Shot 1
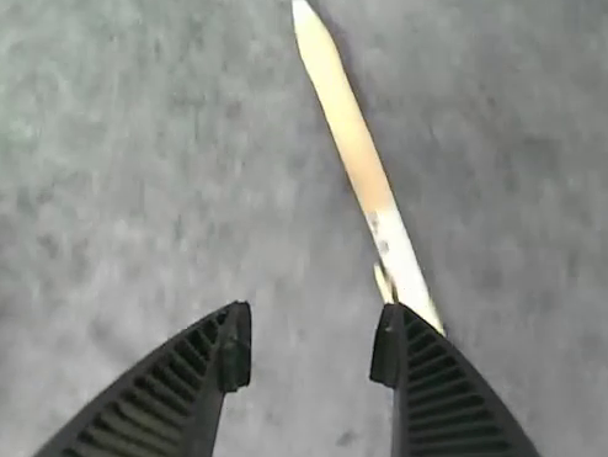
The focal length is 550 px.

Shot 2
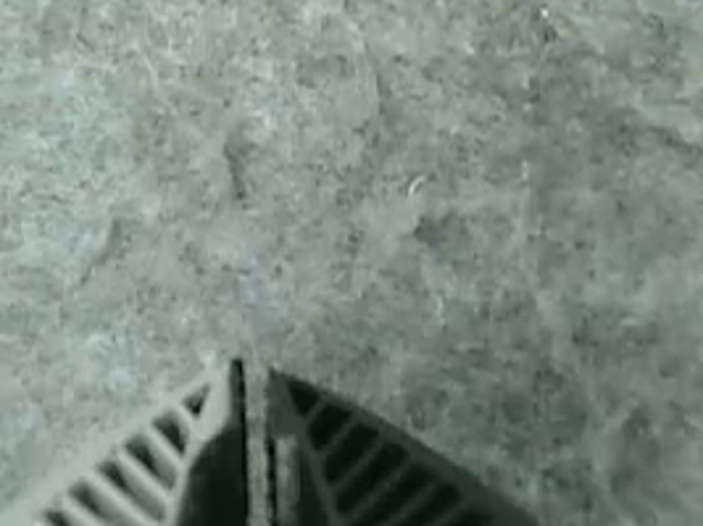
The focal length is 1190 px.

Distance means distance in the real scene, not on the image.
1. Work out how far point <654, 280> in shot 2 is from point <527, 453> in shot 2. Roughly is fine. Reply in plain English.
distance from point <654, 280> in shot 2 to point <527, 453> in shot 2 is roughly 3 cm
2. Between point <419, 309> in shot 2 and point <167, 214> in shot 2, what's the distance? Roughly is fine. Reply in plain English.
Measured in 3D, the distance from point <419, 309> in shot 2 to point <167, 214> in shot 2 is 4 cm.
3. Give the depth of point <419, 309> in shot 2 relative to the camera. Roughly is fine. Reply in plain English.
The distance from the camera to point <419, 309> in shot 2 is 17 cm.
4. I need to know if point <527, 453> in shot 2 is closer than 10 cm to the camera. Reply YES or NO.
NO
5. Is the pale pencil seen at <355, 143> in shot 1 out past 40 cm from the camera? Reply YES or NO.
NO
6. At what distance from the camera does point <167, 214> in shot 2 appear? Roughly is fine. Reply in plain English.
The depth of point <167, 214> in shot 2 is 17 cm.
